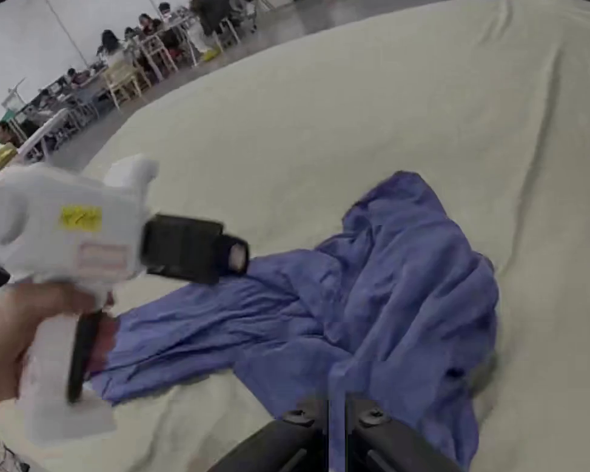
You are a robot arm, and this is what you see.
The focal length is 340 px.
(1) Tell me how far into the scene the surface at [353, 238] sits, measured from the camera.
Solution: 383mm
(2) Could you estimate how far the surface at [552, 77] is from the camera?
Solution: 460mm
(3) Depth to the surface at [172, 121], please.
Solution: 1100mm
